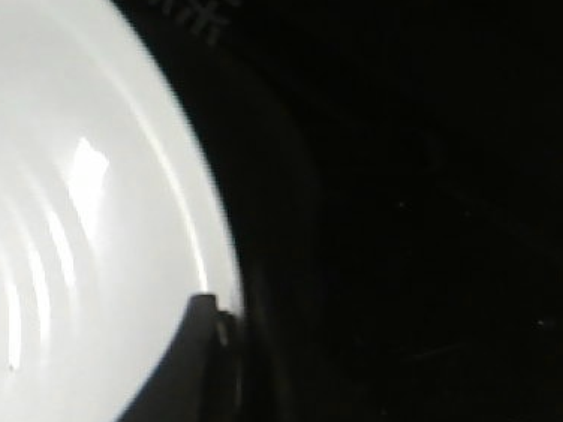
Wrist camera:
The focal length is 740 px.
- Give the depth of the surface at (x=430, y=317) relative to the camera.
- 0.202 metres
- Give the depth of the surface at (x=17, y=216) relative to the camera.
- 0.153 metres
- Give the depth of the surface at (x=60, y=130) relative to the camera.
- 0.147 metres
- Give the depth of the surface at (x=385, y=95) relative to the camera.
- 0.194 metres
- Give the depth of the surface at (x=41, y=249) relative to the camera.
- 0.153 metres
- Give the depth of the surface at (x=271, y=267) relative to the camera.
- 0.114 metres
